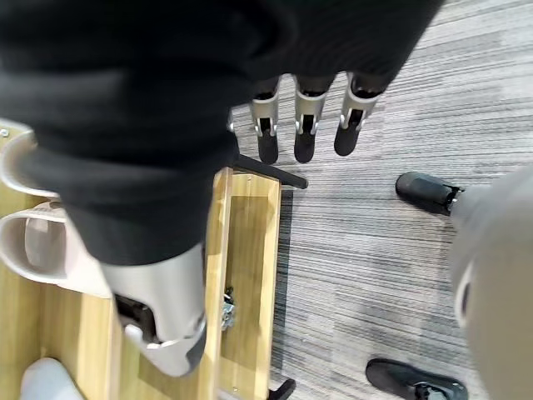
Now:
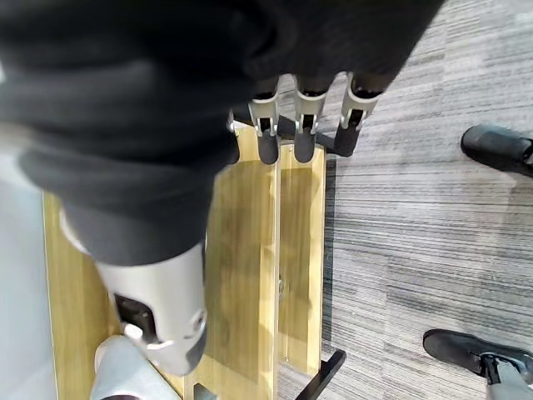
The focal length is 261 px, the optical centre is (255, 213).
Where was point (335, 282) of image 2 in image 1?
[288, 308]
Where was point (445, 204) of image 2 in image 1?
[384, 237]
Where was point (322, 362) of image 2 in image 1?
[270, 392]
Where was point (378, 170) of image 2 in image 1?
[328, 203]
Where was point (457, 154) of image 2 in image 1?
[394, 194]
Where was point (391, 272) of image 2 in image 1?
[338, 299]
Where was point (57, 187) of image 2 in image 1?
on the gripper
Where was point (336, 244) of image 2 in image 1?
[290, 270]
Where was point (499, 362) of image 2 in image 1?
[430, 392]
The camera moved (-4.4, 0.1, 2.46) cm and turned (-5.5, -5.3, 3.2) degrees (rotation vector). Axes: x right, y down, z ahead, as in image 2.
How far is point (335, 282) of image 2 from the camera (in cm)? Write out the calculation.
In image 1: (288, 308)
Lens distortion: small
Without the rotation = (288, 308) rotated by (5.5, 5.3, -3.2) degrees = (316, 279)
Disparity in x = 316 - 335 = -19 px
Pixels from centre = 316 - 255 = 61 px
Depth = (focal length * move right - pixels from centre * move ahead) / disparity = (261 * (-4.4) - 61 * 2.46) / (-19) = (-1148.4 - 150.06) / (-19) = -1298.46 / (-19) = 68.3 cm
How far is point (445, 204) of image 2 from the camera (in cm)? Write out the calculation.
In image 1: (384, 237)
Lens distortion: small
Without the rotation = (384, 237) rotated by (5.5, 5.3, -3.2) degrees = (416, 204)
Disparity in x = 416 - 445 = -29 px
Pixels from centre = 416 - 255 = 161 px
Depth = (focal length * move right - pixels from centre * move ahead) / disparity = (261 * (-4.4) - 161 * 2.46) / (-29) = (-1148.4 - 396.06) / (-29) = -1544.46 / (-29) = 53.3 cm
